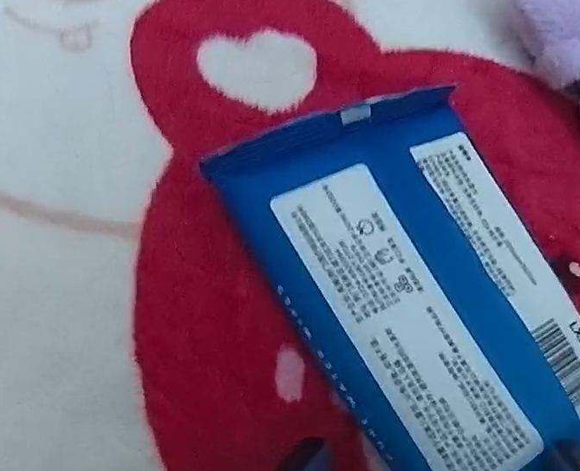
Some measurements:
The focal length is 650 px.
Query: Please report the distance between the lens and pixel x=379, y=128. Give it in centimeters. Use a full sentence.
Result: Pixel x=379, y=128 is at a depth of 18.6 cm.
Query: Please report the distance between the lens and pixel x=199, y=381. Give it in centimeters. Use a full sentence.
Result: Pixel x=199, y=381 is at a depth of 15.9 cm.
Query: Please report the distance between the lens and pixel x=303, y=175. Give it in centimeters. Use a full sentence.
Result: Pixel x=303, y=175 is at a depth of 17.3 cm.
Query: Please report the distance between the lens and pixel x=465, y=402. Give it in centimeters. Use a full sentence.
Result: Pixel x=465, y=402 is at a depth of 14.9 cm.
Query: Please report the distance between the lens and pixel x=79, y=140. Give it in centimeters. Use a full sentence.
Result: Pixel x=79, y=140 is at a depth of 18.0 cm.
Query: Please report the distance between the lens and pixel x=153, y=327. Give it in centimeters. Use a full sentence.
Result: Pixel x=153, y=327 is at a depth of 16.2 cm.
